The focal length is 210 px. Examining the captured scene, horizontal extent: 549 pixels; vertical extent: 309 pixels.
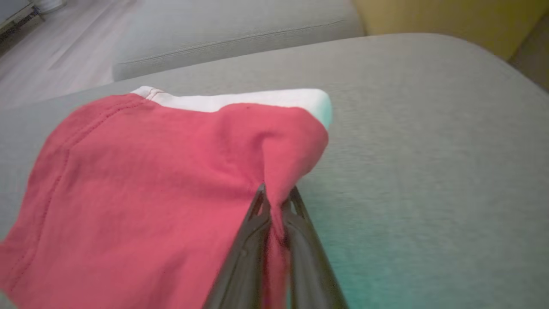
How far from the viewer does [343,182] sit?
15.4 centimetres

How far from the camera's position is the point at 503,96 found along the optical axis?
0.638ft

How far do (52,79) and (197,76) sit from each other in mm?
1570

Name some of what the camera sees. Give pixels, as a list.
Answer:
- folded red garment (142,184)

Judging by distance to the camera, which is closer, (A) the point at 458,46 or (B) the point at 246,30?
(A) the point at 458,46

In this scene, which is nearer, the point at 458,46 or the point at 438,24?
the point at 458,46

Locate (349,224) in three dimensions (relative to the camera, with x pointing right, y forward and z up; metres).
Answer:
(0.049, 0.138, -0.035)

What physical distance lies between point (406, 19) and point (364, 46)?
0.186 meters

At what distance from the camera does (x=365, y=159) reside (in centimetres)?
16.3

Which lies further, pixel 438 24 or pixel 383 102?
pixel 438 24

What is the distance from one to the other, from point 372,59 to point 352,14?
0.238 m

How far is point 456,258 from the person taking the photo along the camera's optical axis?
0.400ft

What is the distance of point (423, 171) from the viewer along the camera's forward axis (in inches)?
6.05

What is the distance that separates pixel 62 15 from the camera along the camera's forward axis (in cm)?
193.8

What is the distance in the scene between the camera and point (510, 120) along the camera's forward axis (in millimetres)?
174

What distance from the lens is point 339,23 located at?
0.396 meters

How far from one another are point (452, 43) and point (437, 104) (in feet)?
0.578

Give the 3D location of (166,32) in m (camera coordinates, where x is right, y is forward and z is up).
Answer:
(-0.220, 0.420, 0.284)
